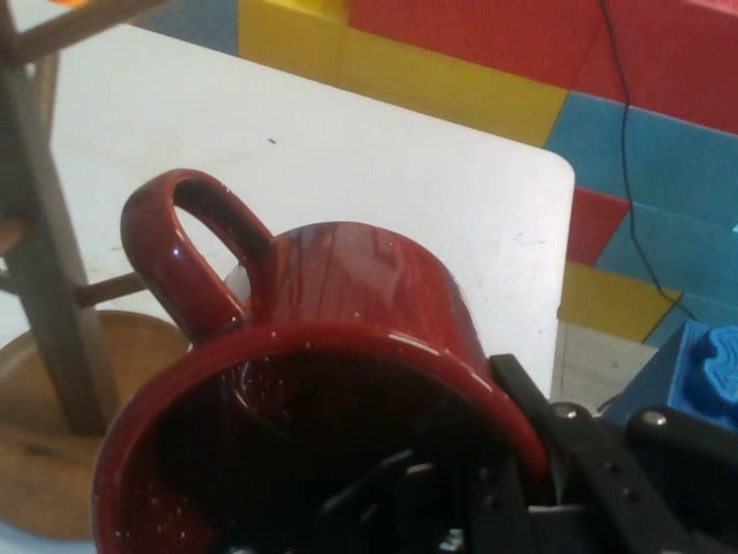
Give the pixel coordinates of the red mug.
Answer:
[345,336]

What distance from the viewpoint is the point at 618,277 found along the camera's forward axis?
1.127 metres

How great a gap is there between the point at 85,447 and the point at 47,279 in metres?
0.158

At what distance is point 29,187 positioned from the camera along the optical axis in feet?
0.836

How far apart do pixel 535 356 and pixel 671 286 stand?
2.285ft

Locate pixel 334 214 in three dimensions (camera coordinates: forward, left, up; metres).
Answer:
(0.571, 0.029, 0.051)

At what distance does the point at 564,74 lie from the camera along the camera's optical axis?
0.874 metres

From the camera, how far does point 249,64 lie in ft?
2.213

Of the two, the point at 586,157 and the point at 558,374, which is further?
the point at 558,374

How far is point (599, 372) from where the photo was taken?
4.042 ft

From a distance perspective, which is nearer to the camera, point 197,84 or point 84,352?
point 84,352

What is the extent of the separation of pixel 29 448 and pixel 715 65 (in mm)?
806

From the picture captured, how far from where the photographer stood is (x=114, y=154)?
0.575 meters

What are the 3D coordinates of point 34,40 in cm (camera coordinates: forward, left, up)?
(21.7, 10.3, 7.3)

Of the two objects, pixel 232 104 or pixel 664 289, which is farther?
pixel 664 289

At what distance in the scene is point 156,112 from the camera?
2.010 ft

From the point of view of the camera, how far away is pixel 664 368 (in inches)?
34.73

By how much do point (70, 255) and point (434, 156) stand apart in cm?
39.4
